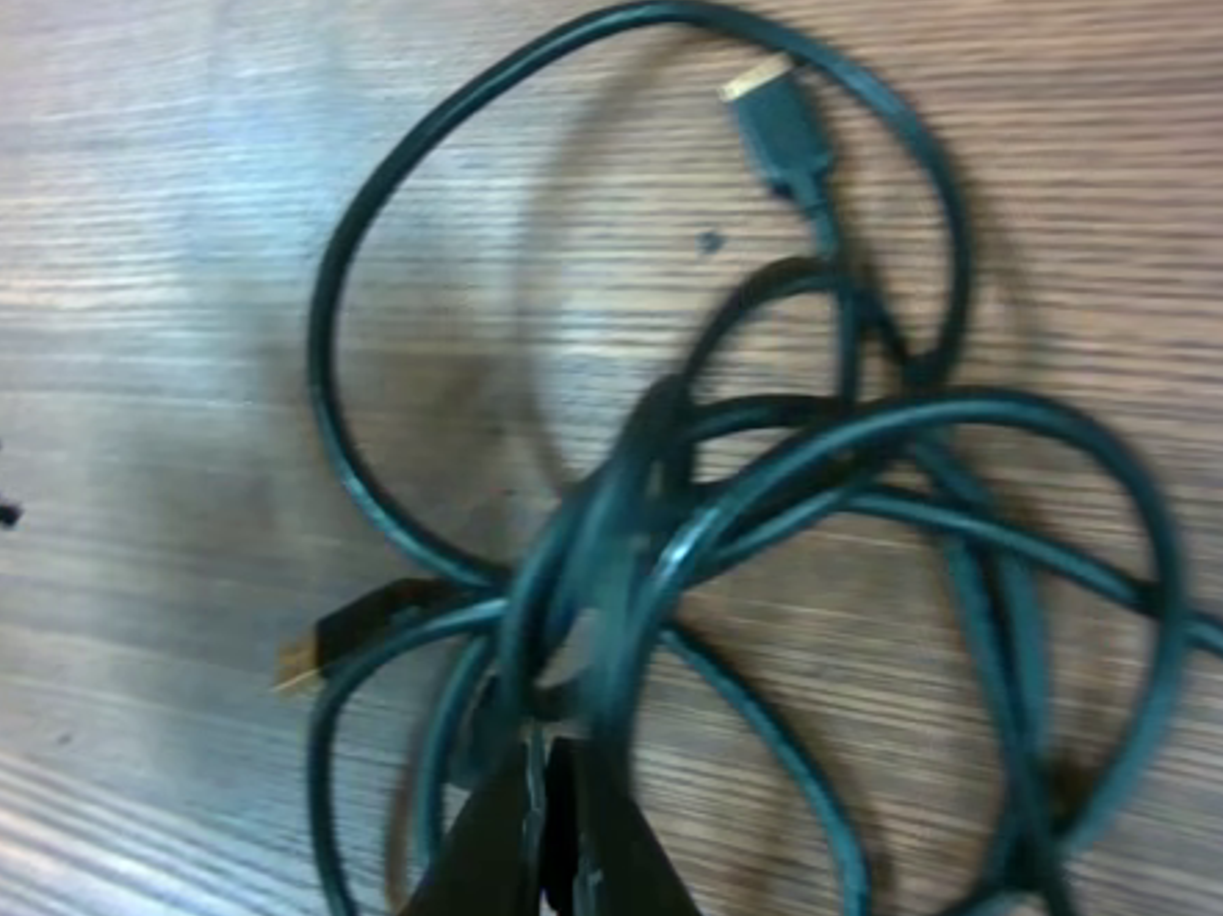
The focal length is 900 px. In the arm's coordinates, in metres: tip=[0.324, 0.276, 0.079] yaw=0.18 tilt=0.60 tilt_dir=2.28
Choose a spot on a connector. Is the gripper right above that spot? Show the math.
Connector: at (399, 601)
Where the gripper would land: (699, 662)
Error right in the image ≈ -0.068 m
Error up in the image ≈ 0.009 m
Image right, in the arm's axes = (cos(yaw), sin(yaw)) = (cos(0.18), sin(0.18)) = (0.984, 0.179)
Image up, in the arm's axes = (-sin(yaw), cos(yaw)) = (-0.179, 0.984)
Move = error right × image right + error up × image up = -0.068 × (0.984, 0.179) + 0.009 × (-0.179, 0.984) = (-0.069, -0.003) m
New position = tip + move = (0.324, 0.276) + (-0.069, -0.003) = (0.255, 0.273) m
Length of the move = √((-0.069)² + (-0.003)²) = 0.069 m
Lined up (within 0.02 m)? 0.069 ≥ 0.02, so no
